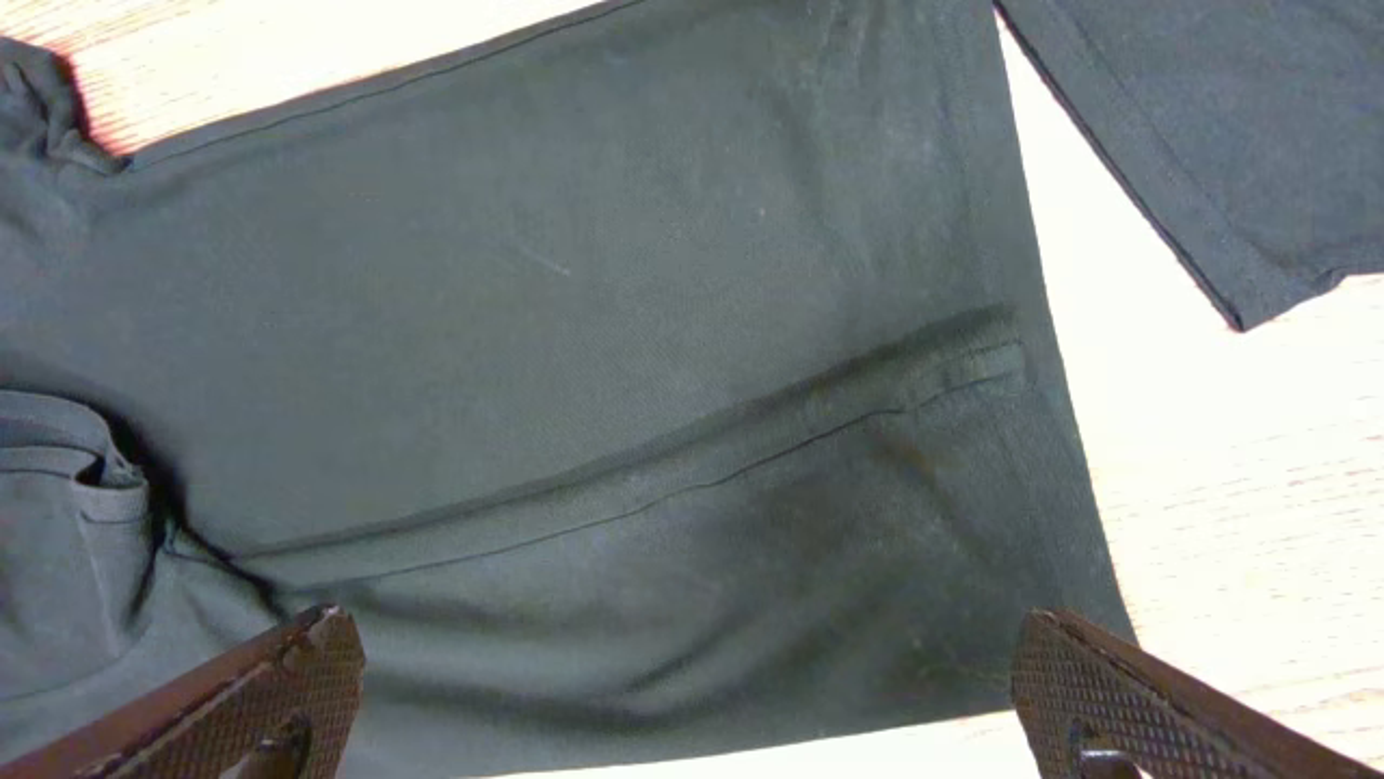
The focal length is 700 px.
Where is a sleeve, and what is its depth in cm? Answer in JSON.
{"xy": [1218, 94], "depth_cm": 24.4}
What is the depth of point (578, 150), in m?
0.285
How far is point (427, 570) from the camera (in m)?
0.307
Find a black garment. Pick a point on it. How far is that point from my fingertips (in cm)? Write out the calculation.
Where the fingertips would meet: pixel (684, 644), depth ≈ 9.5 cm
Black garment: pixel (554, 325), depth ≈ 29.1 cm
Ahead = object depth − fingertip depth = 29.1 − 9.5 = 19.6 cm
Right of the fingertips ≈ -5.4 cm
Down from the fingertips ≈ -6.0 cm
Distance = √(ahead² + right² + down²) = √(19.6² + (-5.4)² + (-6.0)²) = 21.2 cm
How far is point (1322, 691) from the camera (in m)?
0.250
